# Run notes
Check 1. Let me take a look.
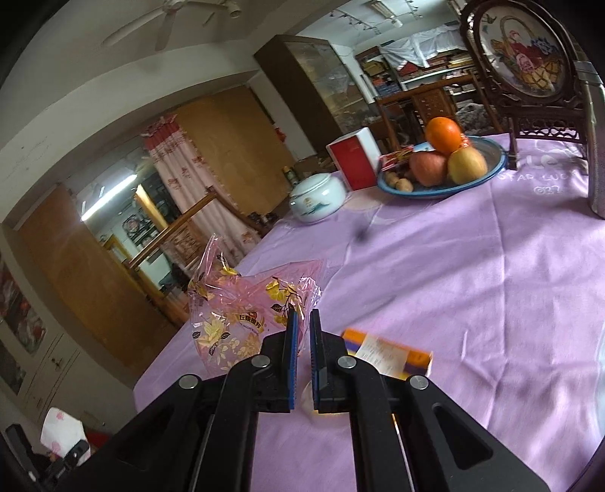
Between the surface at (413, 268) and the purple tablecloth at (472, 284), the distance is 8.3 centimeters.
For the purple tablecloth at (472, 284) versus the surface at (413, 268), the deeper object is the surface at (413, 268).
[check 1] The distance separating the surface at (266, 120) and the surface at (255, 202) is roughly 102.9 centimeters.
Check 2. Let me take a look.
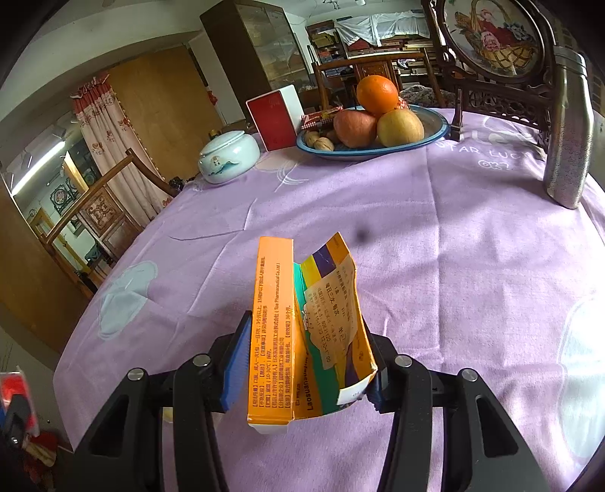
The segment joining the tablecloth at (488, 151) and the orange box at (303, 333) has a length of 40.0 centimeters.
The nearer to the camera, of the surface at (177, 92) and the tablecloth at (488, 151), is the tablecloth at (488, 151).
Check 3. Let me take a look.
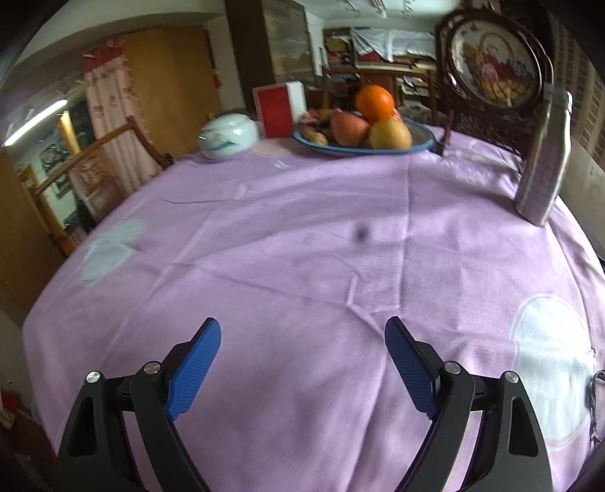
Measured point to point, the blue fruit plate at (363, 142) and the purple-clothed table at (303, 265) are 30.3 centimeters apart.
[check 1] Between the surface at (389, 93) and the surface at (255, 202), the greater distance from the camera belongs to the surface at (389, 93).
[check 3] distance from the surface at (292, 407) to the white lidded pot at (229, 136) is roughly 48.2 centimeters
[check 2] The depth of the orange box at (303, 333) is 11.1 centimeters.
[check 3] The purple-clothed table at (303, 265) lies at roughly 21.3 centimeters from the camera.
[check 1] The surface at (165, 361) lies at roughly 38.2 centimeters from the camera.
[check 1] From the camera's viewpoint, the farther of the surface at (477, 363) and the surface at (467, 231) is the surface at (467, 231).
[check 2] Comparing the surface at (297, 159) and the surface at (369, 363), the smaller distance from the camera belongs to the surface at (369, 363).
